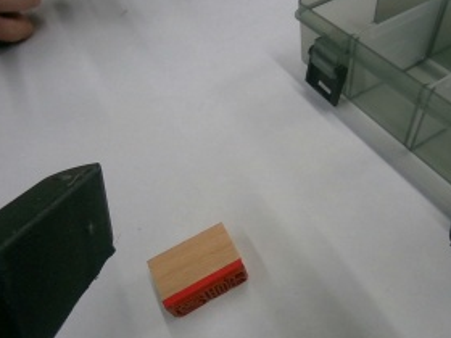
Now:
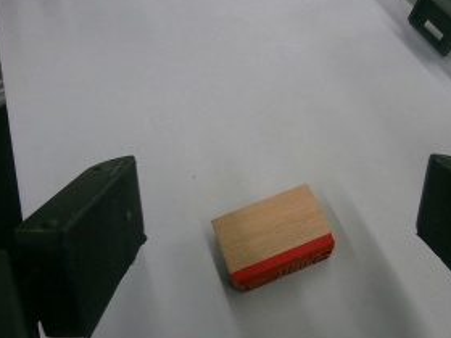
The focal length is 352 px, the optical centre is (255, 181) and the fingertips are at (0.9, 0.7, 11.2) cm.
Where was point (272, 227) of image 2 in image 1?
[194, 259]
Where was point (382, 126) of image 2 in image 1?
[288, 168]
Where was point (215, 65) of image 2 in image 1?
[155, 135]
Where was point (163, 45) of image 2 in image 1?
[113, 123]
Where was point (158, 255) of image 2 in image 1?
[109, 295]
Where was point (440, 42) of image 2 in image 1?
[329, 96]
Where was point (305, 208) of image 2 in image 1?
[220, 241]
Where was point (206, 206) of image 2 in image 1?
[148, 251]
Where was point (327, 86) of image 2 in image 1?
[244, 141]
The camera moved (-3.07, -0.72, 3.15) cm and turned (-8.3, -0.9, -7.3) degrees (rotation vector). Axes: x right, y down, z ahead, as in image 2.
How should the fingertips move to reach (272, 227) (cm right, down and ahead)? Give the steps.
Same point in image 1: (194, 259)
Lens distortion: small
Corrected for the turn = (194, 259) rotated by (8.3, 0.9, 7.3) degrees = (195, 199)
Parallax in x = 195 − 272 = -77 px
Pixels from centre = 195 − 255 = -60 px
Depth = (focal length × move right − pixels from centre × move ahead) ÷ parallax = (352 × (-3.07) − (-60) × 3.15) ÷ (-77) = (-1080.64 − (-189)) ÷ (-77) = -891.64 ÷ (-77) = 11.6 cm
Right of the camera = (x − centre x) × depth ÷ focal length = (272 − 255) × 11.6 ÷ 352 = 0.6 cm
Down from the camera = (y − centre y) × depth ÷ focal length = (227 − 181) × 11.6 ÷ 352 = 1.5 cm
From the fingertips = (right, down, depth) − fingertips = (0.6, 1.5, 11.6) − (0.9, 0.7, 11.2) = (-0.3, 0.8, 0.4) cm
Is that point where the fingertips would close? yes
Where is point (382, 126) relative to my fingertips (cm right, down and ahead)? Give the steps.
Same point in image 1: (288, 168)
Lens distortion: small
Corrected for the turn = (288, 168) rotated by (8.3, 0.9, 7.3) degrees = (299, 121)
Parallax in x = 299 − 382 = -83 px
Pixels from centre = 299 − 255 = 44 px
Depth = (focal length × move right − pixels from centre × move ahead) ÷ parallax = (352 × (-3.07) − 44 × 3.15) ÷ (-83) = (-1080.64 − 138.6) ÷ (-83) = -1219.24 ÷ (-83) = 14.7 cm
Right of the camera = (x − centre x) × depth ÷ focal length = (382 − 255) × 14.7 ÷ 352 = 5.3 cm
Down from the camera = (y − centre y) × depth ÷ focal length = (126 − 181) × 14.7 ÷ 352 = -2.3 cm
From the fingertips = (right, down, depth) − fingertips = (5.3, -2.3, 14.7) − (0.9, 0.7, 11.2) = (4.4, -3.0, 3.5) cm
Is that point where the fingertips would close? no
